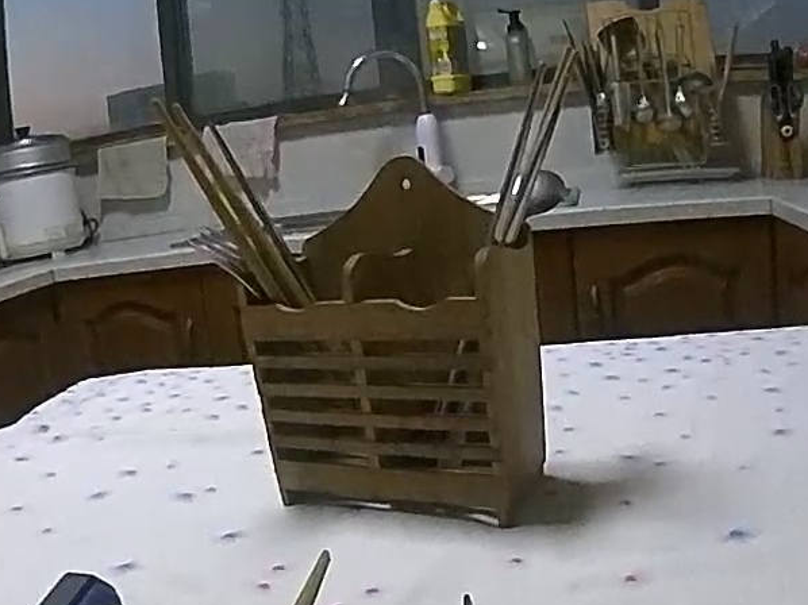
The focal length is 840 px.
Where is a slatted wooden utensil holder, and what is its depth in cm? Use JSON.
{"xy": [397, 392], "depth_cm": 41.8}
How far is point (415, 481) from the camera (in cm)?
42.9
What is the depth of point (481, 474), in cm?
41.3
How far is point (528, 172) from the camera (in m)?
0.410
